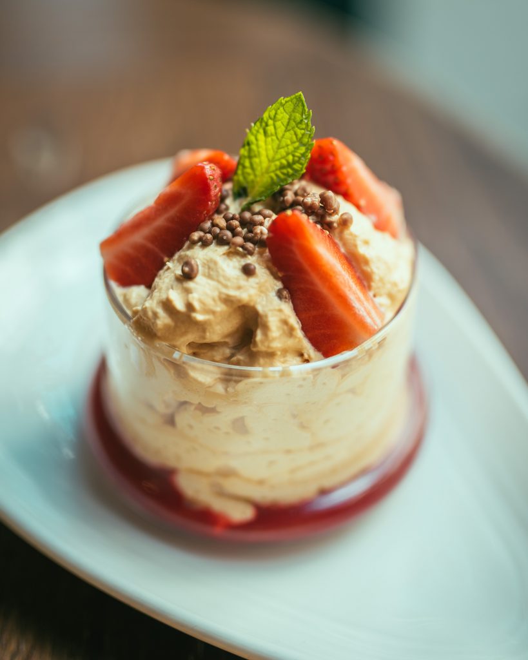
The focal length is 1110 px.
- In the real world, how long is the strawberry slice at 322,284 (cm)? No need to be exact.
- 3 cm.
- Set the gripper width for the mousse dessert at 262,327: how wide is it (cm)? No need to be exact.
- 7 cm.
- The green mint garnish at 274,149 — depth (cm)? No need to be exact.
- 26 cm.
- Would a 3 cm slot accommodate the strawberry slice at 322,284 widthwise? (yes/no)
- Yes.
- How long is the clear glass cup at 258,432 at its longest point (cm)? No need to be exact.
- 8 cm.
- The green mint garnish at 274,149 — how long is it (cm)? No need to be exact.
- 3 cm.
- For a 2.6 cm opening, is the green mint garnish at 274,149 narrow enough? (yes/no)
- Yes.
